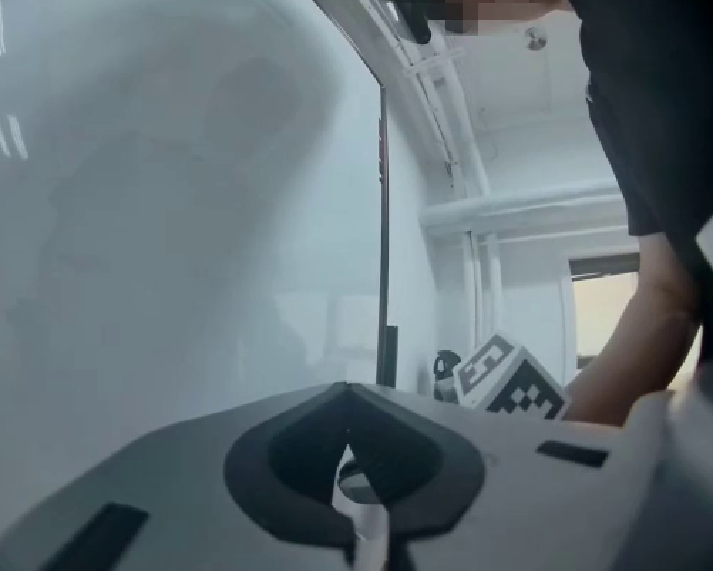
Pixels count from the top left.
Operator: How far off is the spot at pixel column 414, row 211 from whoever took this picture? In inches, please. Digits only.
Robot: 63.1
Operator: Could you tell me how far apart the spot at pixel column 414, row 211 and the spot at pixel column 357, row 171 really are? In inches, please. Digits only.
Robot: 57.4
Operator: Could you estimate how far the spot at pixel column 209, row 358 is from the camera? In inches, please. Digits only.
Robot: 4.6
Operator: I need to know: is the spot at pixel column 194, row 101 over 2 inches from the camera? Write 1 for yes and 0 for no.
Robot: 1
Operator: Is the spot at pixel column 221, row 358 farther from the camera than the spot at pixel column 419, row 259? Write 1 for yes and 0 for no.
Robot: 0
